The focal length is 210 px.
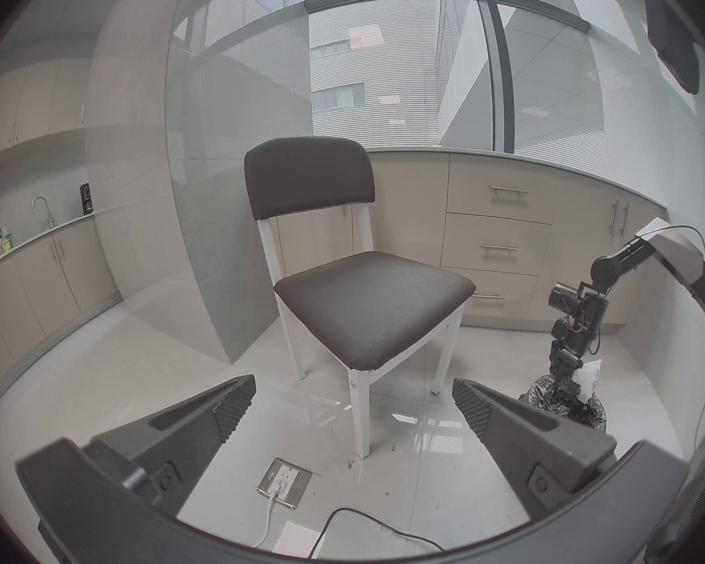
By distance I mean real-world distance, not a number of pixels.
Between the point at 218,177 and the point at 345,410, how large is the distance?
929 millimetres

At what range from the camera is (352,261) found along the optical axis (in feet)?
2.003

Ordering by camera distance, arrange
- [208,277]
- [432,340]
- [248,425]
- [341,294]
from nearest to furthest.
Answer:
[341,294] → [248,425] → [208,277] → [432,340]

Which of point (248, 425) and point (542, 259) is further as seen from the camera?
point (542, 259)

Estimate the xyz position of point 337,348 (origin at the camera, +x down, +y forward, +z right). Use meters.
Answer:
(0.102, 0.313, -0.023)

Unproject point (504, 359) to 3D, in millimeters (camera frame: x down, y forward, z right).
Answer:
(341, 763, 658)

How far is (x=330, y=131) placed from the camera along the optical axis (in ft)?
4.548

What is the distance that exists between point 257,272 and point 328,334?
72.0cm

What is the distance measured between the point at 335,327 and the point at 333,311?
4.4 centimetres

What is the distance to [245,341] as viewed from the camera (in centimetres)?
87.4

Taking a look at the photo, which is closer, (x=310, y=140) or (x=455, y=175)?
(x=310, y=140)

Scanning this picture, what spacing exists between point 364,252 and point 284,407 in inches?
23.23

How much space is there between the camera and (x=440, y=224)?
0.765 meters

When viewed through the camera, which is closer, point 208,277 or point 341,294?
point 341,294

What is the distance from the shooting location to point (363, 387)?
0.328 metres

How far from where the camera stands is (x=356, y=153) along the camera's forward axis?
57.2 cm

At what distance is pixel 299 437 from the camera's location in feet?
1.785

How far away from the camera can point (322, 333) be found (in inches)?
13.53

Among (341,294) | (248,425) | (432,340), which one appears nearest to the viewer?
(341,294)

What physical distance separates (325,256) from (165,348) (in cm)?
98.1

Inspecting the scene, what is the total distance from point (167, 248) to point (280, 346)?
2.023 feet

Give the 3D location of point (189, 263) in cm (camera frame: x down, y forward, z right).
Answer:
(-5.7, 58.0, -53.6)

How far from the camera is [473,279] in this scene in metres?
0.824
